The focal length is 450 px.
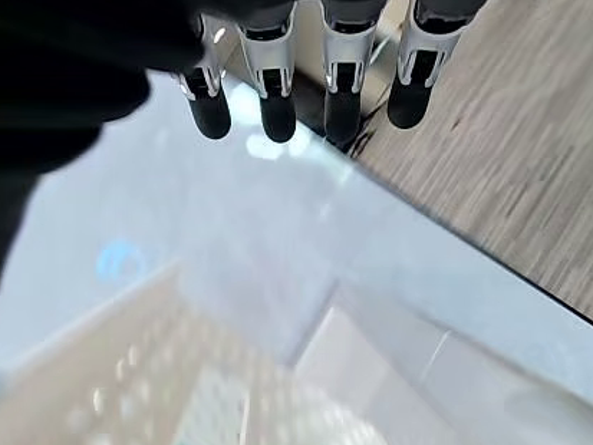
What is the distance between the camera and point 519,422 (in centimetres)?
22.7

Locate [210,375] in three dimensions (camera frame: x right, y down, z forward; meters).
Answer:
(-0.045, 0.079, 0.231)

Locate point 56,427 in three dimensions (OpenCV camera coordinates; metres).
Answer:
(-0.079, 0.068, 0.148)

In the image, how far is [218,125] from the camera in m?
0.193

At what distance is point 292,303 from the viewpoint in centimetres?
56.5

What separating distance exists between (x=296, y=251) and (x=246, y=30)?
452 millimetres

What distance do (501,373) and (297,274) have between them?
0.332 m

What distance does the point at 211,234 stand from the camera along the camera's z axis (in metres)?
0.561

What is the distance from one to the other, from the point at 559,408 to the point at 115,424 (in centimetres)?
20.0

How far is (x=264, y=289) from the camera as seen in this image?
0.564 m

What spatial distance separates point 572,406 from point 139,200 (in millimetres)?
481

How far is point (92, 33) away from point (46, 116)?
0.012 meters

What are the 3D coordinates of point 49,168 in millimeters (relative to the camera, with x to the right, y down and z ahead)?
(-37, -8, 69)

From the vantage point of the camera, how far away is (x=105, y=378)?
0.611 ft

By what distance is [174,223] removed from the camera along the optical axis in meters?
0.557

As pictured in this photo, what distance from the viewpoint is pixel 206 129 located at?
0.640 feet

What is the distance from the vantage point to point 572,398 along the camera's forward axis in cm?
21.9

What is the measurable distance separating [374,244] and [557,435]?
38.2cm
